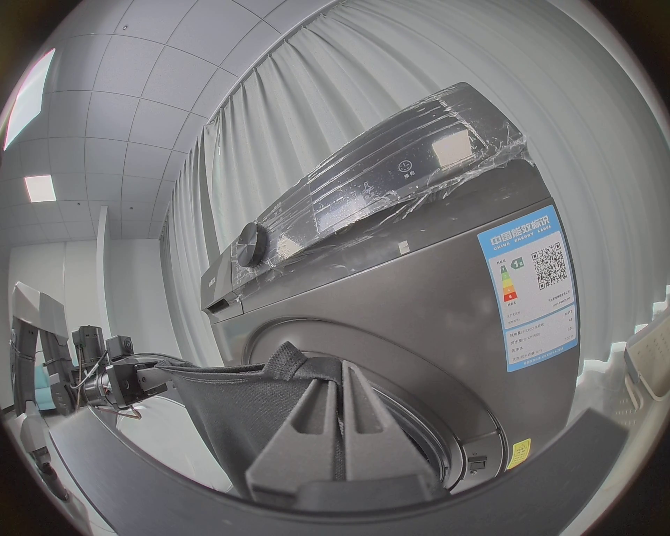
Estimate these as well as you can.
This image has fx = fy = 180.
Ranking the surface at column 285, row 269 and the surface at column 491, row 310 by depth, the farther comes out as the surface at column 285, row 269.
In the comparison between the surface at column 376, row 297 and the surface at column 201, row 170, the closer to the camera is the surface at column 376, row 297.
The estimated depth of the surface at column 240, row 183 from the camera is 42.0 inches.
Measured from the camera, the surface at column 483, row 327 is 4.2 inches away.
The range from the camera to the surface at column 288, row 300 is 8.2 inches.
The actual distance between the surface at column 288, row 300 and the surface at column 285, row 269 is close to 1.5 inches.
